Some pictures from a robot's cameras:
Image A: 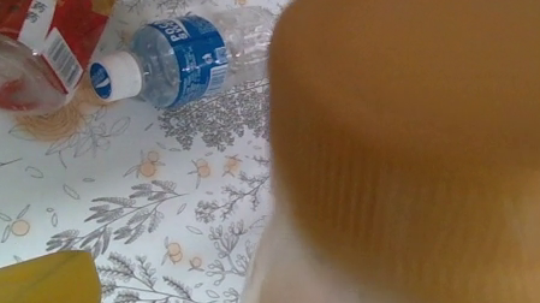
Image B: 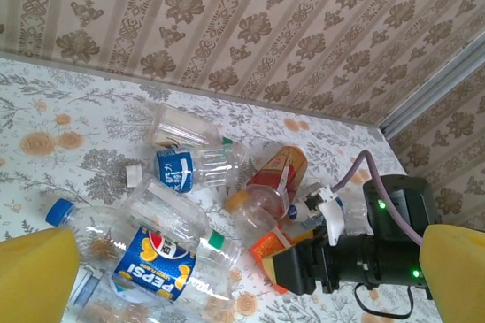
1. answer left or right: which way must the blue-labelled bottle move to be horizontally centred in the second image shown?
Right
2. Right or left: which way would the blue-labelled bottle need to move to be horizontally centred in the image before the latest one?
Right
